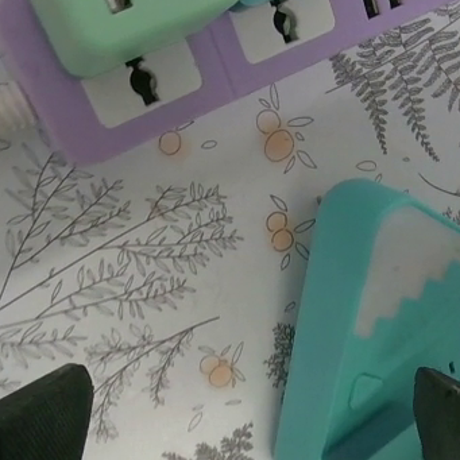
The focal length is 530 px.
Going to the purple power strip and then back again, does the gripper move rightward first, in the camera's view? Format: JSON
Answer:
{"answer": "no"}
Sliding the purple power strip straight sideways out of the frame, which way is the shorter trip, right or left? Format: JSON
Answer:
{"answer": "left"}
